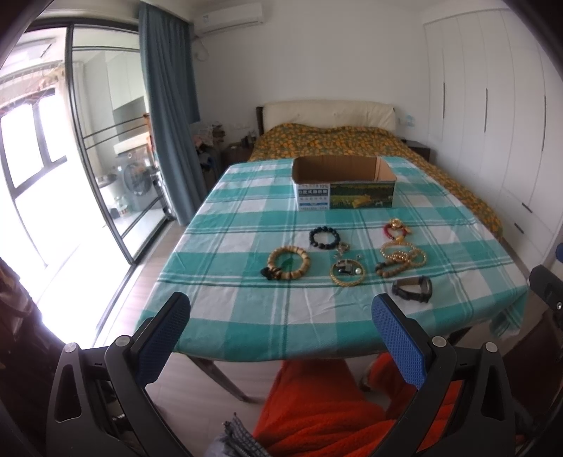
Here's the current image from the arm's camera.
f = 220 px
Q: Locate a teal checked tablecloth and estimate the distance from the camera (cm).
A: column 246, row 218, 58.6 centimetres
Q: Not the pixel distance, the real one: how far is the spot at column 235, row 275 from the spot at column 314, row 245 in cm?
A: It comes to 17.5 centimetres.
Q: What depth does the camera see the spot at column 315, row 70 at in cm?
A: Somewhere near 206.7 centimetres.
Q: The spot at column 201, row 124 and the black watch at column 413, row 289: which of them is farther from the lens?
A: The spot at column 201, row 124, it's more distant.
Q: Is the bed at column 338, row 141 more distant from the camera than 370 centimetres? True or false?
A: False.
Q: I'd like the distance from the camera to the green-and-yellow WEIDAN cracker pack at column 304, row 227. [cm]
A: The camera can't see the green-and-yellow WEIDAN cracker pack from here.
